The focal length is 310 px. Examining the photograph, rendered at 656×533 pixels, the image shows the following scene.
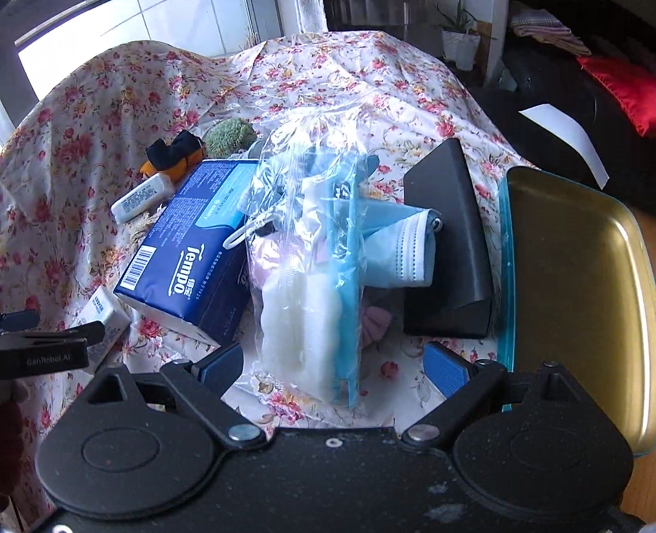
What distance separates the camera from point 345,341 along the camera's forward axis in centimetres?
15.3

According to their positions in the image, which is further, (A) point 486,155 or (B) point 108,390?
(A) point 486,155

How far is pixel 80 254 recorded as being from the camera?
0.267 meters

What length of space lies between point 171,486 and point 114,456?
0.048ft

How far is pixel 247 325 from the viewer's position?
22.4cm

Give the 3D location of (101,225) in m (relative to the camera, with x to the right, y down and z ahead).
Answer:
(-0.281, -0.054, 0.285)

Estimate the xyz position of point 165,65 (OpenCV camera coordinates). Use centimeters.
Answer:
(-28.7, -34.5, 36.9)

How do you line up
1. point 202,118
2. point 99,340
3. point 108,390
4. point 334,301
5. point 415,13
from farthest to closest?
point 415,13, point 202,118, point 99,340, point 334,301, point 108,390

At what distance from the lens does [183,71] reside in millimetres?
383

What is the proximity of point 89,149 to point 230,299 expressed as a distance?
30.3 centimetres

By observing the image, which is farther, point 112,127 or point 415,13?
point 415,13

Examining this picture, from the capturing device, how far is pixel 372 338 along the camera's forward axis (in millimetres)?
196

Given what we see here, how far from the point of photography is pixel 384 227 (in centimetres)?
17.8

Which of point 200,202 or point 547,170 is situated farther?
point 547,170

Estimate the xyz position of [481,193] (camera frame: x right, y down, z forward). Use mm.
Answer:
(154, -81, 291)

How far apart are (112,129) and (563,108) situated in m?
0.997

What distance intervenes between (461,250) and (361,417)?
0.406 feet

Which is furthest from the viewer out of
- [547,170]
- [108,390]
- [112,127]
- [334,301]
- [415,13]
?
[415,13]

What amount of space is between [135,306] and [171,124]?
1.028 ft

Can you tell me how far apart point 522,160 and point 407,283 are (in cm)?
27.2

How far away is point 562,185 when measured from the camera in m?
0.274

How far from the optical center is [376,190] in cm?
29.0

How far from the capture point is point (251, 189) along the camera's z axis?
0.178m
